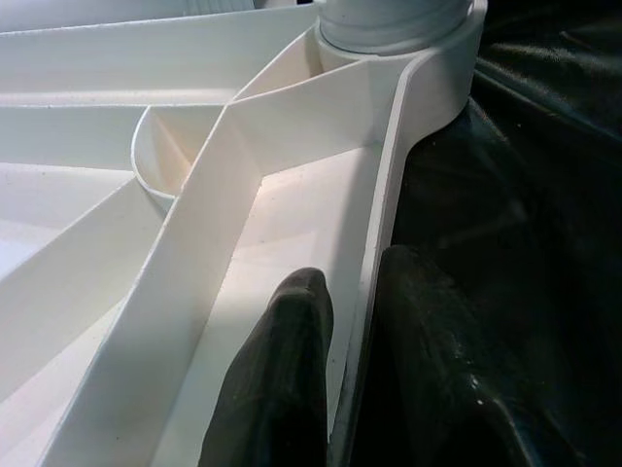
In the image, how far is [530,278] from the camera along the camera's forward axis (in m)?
0.109

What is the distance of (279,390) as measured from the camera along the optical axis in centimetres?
5.8

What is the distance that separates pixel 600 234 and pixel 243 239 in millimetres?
117

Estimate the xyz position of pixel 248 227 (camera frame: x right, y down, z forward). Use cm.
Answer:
(-2.7, -0.2, 15.7)

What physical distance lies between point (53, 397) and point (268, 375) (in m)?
0.111

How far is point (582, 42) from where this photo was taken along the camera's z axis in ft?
0.499

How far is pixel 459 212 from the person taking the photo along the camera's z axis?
125mm

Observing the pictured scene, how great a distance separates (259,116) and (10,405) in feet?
0.433

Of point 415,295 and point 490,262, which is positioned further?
point 490,262

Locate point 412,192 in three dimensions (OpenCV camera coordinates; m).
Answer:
(0.032, -0.014, 0.132)

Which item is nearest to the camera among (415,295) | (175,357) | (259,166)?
(415,295)

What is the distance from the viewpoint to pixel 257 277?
0.140 metres

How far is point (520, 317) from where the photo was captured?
0.340 feet

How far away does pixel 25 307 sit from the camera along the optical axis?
0.127 meters

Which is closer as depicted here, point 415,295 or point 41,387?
point 415,295

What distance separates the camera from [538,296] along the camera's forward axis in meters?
0.106

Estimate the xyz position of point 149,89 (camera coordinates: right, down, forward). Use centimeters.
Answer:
(-8.9, -7.6, 21.1)

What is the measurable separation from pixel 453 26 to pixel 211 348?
128mm

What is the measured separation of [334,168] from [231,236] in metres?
0.049

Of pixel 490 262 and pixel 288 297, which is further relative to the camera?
pixel 490 262

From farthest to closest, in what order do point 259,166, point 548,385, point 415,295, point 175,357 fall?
1. point 259,166
2. point 175,357
3. point 548,385
4. point 415,295

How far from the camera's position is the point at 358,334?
83 mm

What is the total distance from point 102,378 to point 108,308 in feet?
0.178
